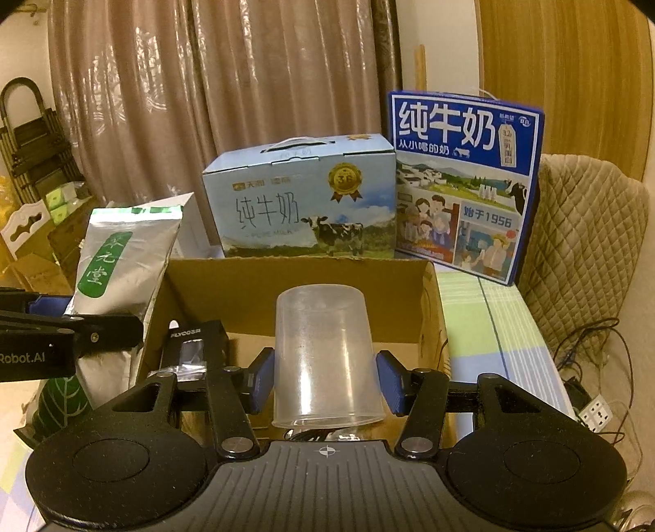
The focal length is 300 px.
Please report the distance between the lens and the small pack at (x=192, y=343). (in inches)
around 13.6in

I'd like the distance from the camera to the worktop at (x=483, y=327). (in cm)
around 37.9cm

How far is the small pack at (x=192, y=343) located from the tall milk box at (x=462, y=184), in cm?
around 42.2cm

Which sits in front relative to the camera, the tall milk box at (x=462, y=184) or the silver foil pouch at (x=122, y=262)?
the silver foil pouch

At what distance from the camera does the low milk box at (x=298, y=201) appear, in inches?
around 16.5in

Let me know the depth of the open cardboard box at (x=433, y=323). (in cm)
around 24.7cm

